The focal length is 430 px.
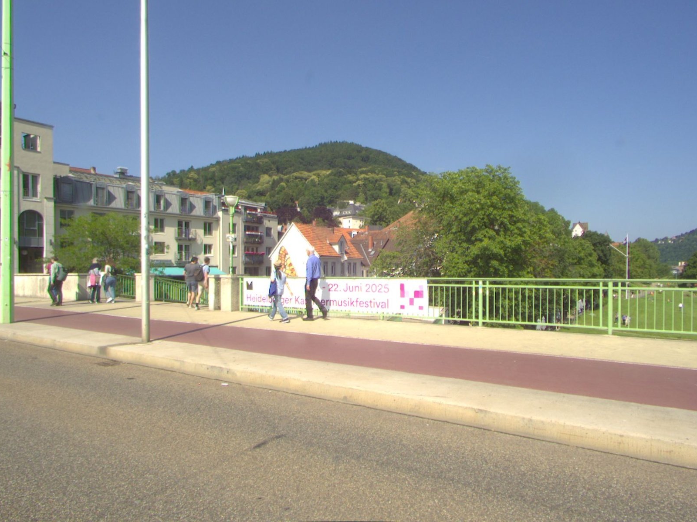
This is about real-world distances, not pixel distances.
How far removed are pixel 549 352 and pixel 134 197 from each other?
50.0 meters

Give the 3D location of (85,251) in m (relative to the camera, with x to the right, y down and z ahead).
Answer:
(-22.32, -0.75, 36.35)

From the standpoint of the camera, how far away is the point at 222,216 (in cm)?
5512

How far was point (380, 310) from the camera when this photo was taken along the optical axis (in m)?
10.7

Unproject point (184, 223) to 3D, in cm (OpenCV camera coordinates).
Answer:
(-2001, -439, 5232)

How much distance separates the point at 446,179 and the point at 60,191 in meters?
37.5

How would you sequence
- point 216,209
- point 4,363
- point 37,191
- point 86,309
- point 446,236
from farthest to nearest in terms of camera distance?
point 216,209 > point 37,191 > point 446,236 > point 86,309 > point 4,363

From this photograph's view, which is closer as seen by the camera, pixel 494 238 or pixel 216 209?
pixel 494 238

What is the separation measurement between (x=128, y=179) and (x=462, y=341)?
67.1 meters

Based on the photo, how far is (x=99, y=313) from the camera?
12902 mm

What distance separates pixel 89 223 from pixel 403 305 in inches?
1395

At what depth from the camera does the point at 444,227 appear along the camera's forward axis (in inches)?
1395

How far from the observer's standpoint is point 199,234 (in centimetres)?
5363

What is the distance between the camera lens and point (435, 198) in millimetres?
34486

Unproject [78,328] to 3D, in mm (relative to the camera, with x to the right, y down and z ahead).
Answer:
(-6217, 1507, 9824)

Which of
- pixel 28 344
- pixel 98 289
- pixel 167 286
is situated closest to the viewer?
pixel 28 344

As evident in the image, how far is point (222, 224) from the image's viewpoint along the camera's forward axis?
181 feet

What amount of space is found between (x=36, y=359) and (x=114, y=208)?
143ft

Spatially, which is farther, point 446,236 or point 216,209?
point 216,209

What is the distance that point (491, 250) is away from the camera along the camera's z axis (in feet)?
91.0

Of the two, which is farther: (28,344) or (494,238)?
(494,238)

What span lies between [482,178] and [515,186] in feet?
7.95

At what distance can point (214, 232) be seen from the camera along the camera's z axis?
5515 centimetres
